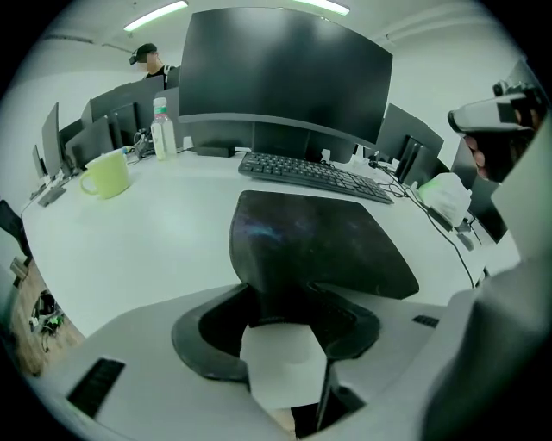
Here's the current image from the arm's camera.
what is distance of the keyboard at column 315, row 174 to the camera
(in cm) Reply in plain English. -> 29 cm, roughly.
Camera-to-surface at column 242, row 243 range? (in cm) Reply in plain English. -> Roughly 14 cm.
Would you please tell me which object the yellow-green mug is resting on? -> The mug is on the white desk.
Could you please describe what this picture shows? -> A wide-angle view from a gripper shows a white office desk with a large dark monitor and various other items, with more screens and a person wearing a cap in the background.
Kindly provide the distance between the keyboard at column 315, row 174 and the surface at column 297, row 100. (in cm) Reply in plain English. -> About 18 cm, straight-line.
